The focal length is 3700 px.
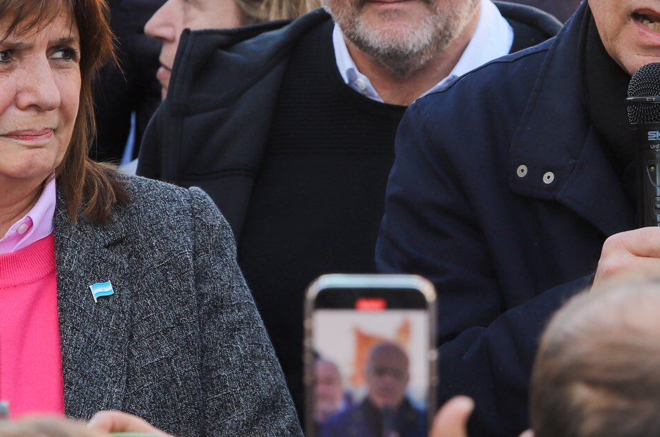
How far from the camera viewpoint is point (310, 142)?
7.35 meters

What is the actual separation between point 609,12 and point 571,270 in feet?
1.41

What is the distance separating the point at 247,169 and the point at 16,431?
11.8 feet

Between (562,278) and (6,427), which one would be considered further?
(562,278)

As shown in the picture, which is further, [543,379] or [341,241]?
[341,241]

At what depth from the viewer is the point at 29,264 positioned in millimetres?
6234

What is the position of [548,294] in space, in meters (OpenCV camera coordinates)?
(0.33, 0.12, 5.63)

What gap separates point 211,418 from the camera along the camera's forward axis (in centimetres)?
609

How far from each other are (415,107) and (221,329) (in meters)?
0.53

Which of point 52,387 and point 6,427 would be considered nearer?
point 6,427

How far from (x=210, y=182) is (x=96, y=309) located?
1177 mm

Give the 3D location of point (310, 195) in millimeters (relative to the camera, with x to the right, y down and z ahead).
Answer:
(-38, -45, 7217)

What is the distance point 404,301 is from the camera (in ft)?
12.2

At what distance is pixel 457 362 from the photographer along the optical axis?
577 cm

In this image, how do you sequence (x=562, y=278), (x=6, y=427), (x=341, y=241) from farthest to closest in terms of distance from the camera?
(x=341, y=241) > (x=562, y=278) > (x=6, y=427)

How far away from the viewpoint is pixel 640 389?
3858mm

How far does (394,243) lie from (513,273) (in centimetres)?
27

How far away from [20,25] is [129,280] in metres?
0.46

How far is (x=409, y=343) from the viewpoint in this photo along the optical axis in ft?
12.1

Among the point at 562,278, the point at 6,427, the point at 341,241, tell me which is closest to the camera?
the point at 6,427

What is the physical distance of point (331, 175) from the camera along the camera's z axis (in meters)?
7.24

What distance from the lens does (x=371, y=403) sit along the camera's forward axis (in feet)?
12.1

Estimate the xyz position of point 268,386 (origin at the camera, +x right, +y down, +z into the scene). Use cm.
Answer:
(-10, 28, 611)
